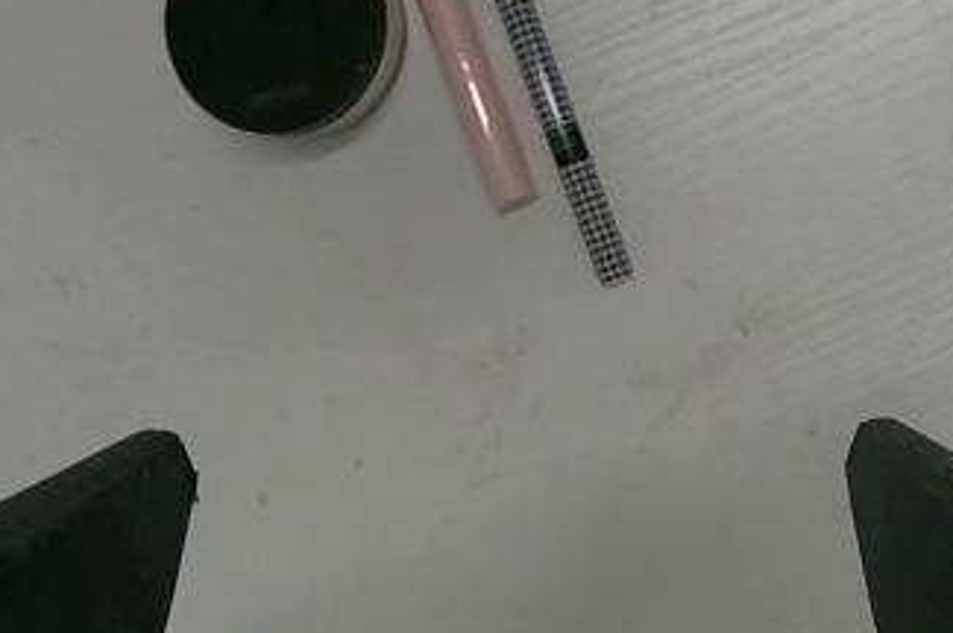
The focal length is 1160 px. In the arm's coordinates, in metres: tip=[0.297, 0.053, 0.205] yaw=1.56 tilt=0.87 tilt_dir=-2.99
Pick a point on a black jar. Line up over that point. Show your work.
Black jar: pixel (280, 24)
Going straight down, the gripper lands at: (670, 351)
Offset right in the image ≈ -0.101 m
Offset up in the image ≈ 0.091 m
Image right, in the arm's axes = (cos(yaw), sin(yaw)) = (cos(1.56), sin(1.56)) = (0.011, 1.000)
Image up, in the arm's axes = (-sin(yaw), cos(yaw)) = (-1.000, 0.011)
Move = offset right × image right + offset up × image up = -0.101 × (0.011, 1.000) + 0.091 × (-1.000, 0.011) = (-0.092, -0.100) m
New position = tip + move = (0.297, 0.053) + (-0.092, -0.100) = (0.205, -0.047) m
Length of the move = √((-0.092)² + (-0.100)²) = 0.136 m
Already lined up (within 0.02 m)? 0.136 ≥ 0.02, so no
